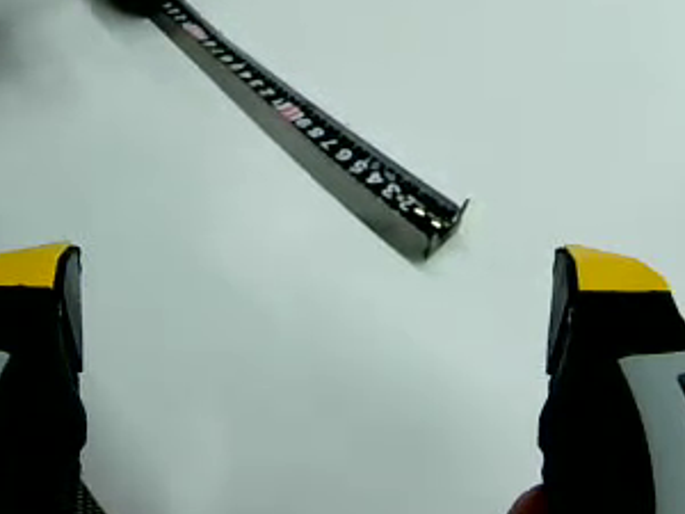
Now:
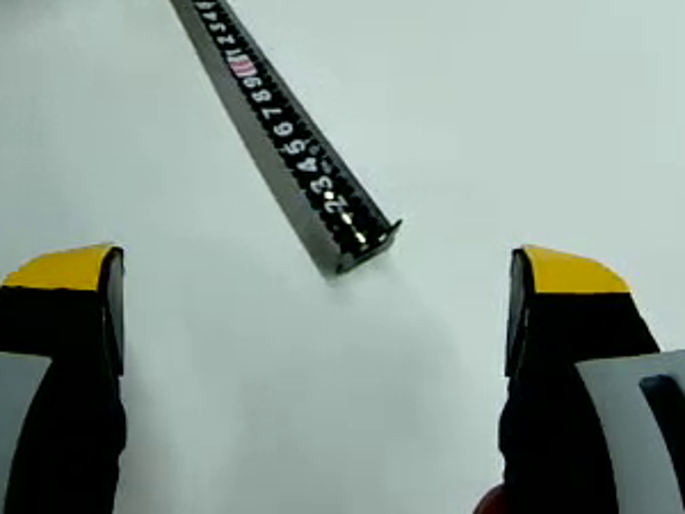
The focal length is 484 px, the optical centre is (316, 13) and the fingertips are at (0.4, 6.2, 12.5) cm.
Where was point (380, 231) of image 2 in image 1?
[451, 214]
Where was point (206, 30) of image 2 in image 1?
[247, 87]
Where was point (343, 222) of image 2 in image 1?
[418, 215]
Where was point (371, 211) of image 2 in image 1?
[438, 200]
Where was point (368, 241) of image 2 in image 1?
[443, 224]
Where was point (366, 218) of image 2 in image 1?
[436, 207]
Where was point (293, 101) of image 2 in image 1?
[344, 131]
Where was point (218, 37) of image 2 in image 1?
[259, 91]
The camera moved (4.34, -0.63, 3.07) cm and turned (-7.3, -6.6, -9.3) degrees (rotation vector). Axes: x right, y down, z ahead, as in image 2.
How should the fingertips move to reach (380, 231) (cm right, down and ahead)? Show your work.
Match in image 1: (451, 214)
Lens distortion: noticeable, but triangulation still works here
Corrected for the turn = (451, 214) rotated by (7.3, 6.6, 9.3) degrees = (476, 174)
Shift in x = 476 - 380 = 96 px
Pixels from centre = 476 - 316 = 160 px
Depth = (focal length · move right - pixels from centre · move ahead) / shift = (484 · 4.34 - 160 · 3.07) / 96 = (2100.56 - 491.2) / 96 = 1609.36 / 96 = 16.8 cm
Right of the camera ≈ 2.4 cm
Down from the camera ≈ 8.2 cm
Offset = (right, down, depth) - fingertips = (2.4, 8.2, 16.8) - (0.4, 6.2, 12.5) = (2.0, 2.0, 4.3) cm
Between the fingers? no
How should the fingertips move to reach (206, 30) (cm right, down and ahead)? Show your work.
Match in image 1: (247, 87)
Lens distortion: small
Corrected for the turn = (247, 87) rotated by (7.3, 6.6, 9.3) degrees = (298, 17)
Shift in x = 298 - 206 = 92 px
Pixels from centre = 298 - 316 = -18 px
Depth = (focal length · move right - pixels from centre · move ahead) / shift = (484 · 4.34 - (-18) · 3.07) / 92 = (2100.56 - (-55.26)) / 92 = 2155.82 / 92 = 23.4 cm
Right of the camera = (x - centre x) · depth / focal length = (206 - 316) · 23.4 / 484 = -5.3 cm
Down from the camera = (y - centre y) · depth / focal length = (30 - 13) · 23.4 / 484 = 0.8 cm
Offset = (right, down, depth) - fingertips = (-5.3, 0.8, 23.4) - (0.4, 6.2, 12.5) = (-5.7, -5.4, 10.9) cm
Between the fingers? no
